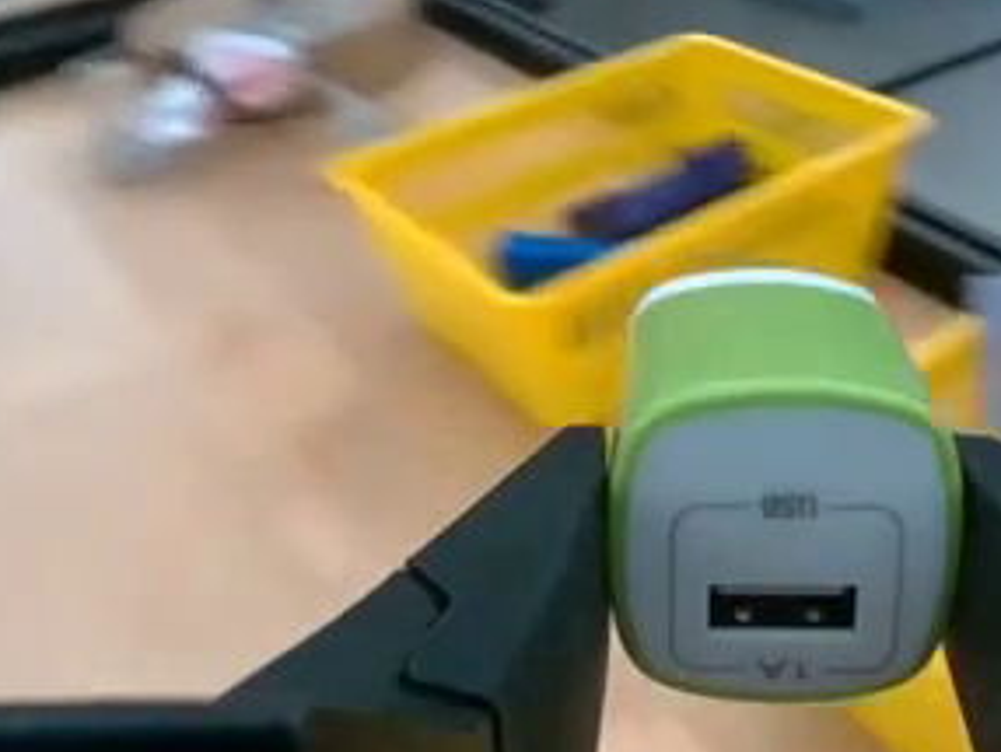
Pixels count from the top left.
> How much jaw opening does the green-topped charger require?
28 millimetres, roughly.
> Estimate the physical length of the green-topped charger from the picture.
Around 41 millimetres, longest side.
